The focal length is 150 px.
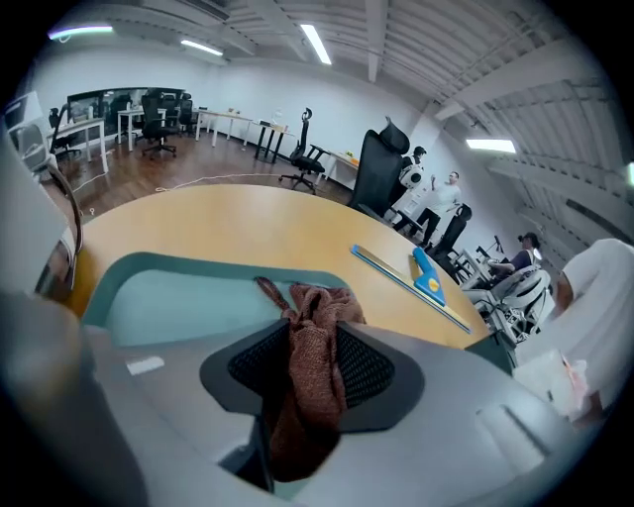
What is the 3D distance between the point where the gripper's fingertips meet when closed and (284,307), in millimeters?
33

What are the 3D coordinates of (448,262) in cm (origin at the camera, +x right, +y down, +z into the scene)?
(181.1, 20.2, 159.6)

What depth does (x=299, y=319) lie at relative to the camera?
0.347 ft

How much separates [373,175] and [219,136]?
5.00m

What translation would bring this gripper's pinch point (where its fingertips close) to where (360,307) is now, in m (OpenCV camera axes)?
(0.049, 0.000, 0.018)

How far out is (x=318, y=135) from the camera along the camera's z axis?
3.03m

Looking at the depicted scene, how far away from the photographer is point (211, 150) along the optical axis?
2442 millimetres

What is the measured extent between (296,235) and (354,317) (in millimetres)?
143

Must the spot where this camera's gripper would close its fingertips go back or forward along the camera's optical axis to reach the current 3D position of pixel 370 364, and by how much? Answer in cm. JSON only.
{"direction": "back", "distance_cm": 4.4}

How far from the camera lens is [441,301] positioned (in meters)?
0.23

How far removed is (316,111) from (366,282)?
13.341 ft

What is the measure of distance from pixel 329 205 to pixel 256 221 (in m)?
0.21

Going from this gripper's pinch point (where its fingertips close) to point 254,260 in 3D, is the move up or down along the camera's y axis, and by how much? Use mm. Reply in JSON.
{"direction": "up", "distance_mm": 39}

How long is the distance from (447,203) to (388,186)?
3605 mm

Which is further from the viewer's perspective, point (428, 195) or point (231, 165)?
point (428, 195)

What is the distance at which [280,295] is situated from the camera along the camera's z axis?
0.455 ft

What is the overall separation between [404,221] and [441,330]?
3.834ft

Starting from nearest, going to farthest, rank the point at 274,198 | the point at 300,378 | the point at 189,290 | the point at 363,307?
the point at 300,378 → the point at 189,290 → the point at 363,307 → the point at 274,198

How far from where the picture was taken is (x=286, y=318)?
0.11 meters

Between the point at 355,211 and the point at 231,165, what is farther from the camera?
the point at 231,165

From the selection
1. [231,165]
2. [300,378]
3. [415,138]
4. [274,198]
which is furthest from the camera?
[415,138]

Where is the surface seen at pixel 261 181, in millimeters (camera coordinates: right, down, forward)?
(-801, -1027, 2150)

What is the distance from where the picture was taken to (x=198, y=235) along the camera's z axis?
149mm

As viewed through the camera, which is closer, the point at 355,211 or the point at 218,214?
the point at 218,214

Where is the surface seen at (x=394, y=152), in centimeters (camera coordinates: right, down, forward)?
(59.4, -68.7, 89.9)

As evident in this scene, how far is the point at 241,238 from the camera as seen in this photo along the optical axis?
0.17 metres

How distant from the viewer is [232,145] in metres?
3.12
